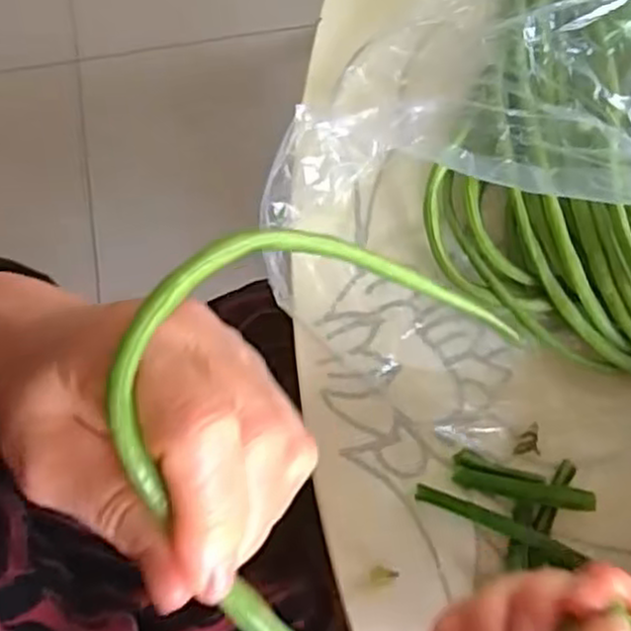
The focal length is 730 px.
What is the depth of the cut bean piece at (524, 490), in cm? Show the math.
Endpoints: (452, 476), (595, 502)
True span ≈ 6.5 cm
Span in the image = √((595 − 452)² + (502 − 476)²) = 145 px
Depth = focal length × true span ÷ span in the image = 730 × 6.5 ÷ 145 = 32.7 cm
